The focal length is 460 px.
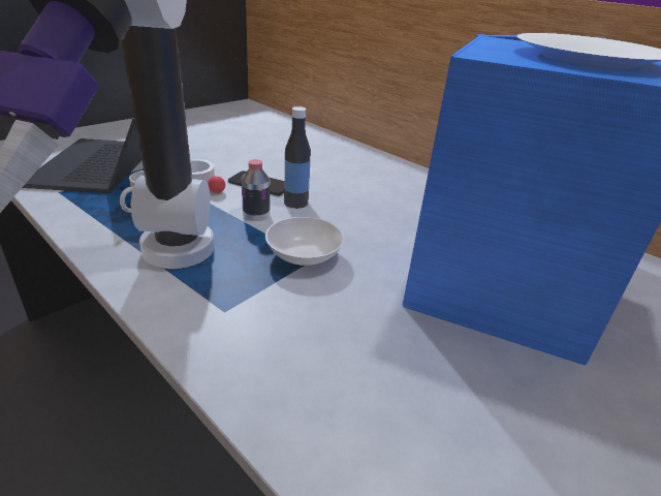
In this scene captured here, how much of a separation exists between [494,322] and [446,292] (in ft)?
0.297

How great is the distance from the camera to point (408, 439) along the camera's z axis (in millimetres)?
592

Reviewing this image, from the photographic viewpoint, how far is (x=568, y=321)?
27.66 inches

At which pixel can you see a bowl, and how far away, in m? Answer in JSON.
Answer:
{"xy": [304, 240], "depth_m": 0.973}

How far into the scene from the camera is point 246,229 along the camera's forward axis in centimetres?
100.5

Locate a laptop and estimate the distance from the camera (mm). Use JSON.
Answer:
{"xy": [90, 165], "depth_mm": 1199}

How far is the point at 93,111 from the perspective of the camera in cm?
148.4

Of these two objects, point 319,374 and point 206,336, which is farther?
point 206,336

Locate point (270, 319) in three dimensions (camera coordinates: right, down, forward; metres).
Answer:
(-0.101, 0.120, 0.766)

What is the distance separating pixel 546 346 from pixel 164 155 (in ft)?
2.298

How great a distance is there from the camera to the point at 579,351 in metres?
0.719

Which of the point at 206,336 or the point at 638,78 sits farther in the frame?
the point at 206,336

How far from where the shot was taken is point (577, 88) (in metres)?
0.554

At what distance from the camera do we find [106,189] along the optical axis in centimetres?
109.8

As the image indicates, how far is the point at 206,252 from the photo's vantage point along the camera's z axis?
888 millimetres

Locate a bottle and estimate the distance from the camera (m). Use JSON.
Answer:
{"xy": [296, 162], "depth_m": 1.044}

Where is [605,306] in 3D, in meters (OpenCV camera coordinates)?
(0.400, 0.085, 0.667)

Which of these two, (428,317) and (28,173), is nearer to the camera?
(28,173)

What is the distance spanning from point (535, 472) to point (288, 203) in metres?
0.751

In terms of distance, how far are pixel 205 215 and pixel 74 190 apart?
43.5cm
